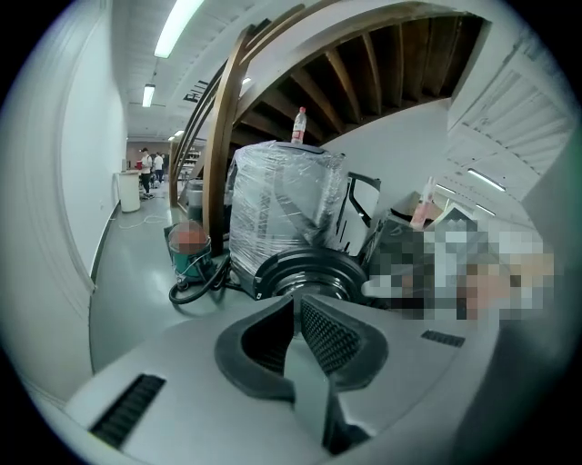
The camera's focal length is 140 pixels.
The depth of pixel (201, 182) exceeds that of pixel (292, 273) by 0.79 m.
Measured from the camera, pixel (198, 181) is 1.30 m away.
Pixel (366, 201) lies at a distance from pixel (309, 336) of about 1.42 m.
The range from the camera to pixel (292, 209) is 0.68 m.
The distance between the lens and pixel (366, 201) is 1.25 m.
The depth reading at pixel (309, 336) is 0.09 m.
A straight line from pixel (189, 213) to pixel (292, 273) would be 1.50 m long.
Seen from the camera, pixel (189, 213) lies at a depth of 1.34 m.
